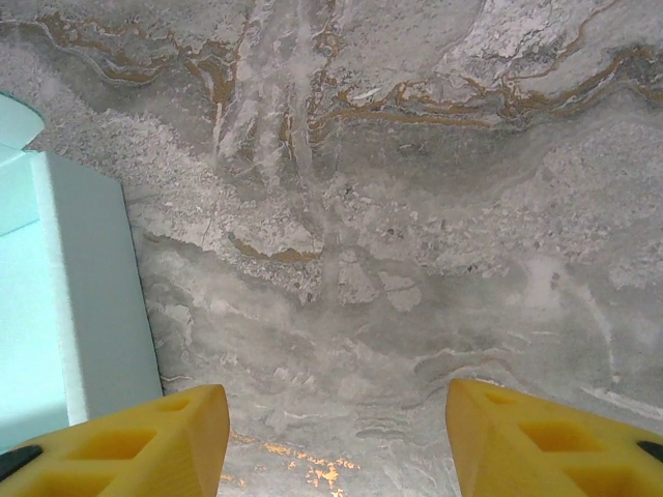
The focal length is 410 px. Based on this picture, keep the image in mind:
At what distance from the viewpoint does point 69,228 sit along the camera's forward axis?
14.2 cm

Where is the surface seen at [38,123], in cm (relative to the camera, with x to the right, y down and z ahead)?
(-8.8, -3.8, 12.0)

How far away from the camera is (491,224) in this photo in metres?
0.14

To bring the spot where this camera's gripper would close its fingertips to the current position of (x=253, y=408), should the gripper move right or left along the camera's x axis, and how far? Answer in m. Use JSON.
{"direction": "left", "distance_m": 0.032}

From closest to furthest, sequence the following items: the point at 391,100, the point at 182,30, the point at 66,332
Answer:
the point at 66,332
the point at 391,100
the point at 182,30

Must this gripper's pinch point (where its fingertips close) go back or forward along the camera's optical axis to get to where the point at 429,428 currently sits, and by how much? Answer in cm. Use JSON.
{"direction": "forward", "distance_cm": 4.4}

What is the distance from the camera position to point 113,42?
19.1 cm

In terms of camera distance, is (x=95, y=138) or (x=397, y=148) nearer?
(x=397, y=148)

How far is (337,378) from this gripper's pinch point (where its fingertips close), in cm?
5.5

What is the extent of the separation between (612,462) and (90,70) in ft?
0.78

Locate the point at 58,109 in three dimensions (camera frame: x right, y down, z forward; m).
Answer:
(-0.134, -0.068, 0.196)

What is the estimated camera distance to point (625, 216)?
12.8 centimetres

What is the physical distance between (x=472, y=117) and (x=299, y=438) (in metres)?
0.13

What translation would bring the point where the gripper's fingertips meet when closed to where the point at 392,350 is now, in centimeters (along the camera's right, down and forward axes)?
(2.0, 0.1, 5.0)

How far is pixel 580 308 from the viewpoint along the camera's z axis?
129 millimetres

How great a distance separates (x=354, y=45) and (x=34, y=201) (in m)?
0.15

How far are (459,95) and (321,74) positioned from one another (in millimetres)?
54

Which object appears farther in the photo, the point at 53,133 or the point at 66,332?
the point at 53,133

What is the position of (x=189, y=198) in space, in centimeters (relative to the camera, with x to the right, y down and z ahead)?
(-6.1, -2.2, 17.1)

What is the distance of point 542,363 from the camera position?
13.0cm

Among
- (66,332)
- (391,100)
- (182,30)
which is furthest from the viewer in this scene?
(182,30)

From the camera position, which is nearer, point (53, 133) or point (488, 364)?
point (488, 364)

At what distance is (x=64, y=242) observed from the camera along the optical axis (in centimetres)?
13.7

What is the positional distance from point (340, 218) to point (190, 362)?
0.277ft

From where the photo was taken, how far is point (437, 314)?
140 millimetres

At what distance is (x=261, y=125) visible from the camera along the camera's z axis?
166 millimetres

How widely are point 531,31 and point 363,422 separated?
15.1cm
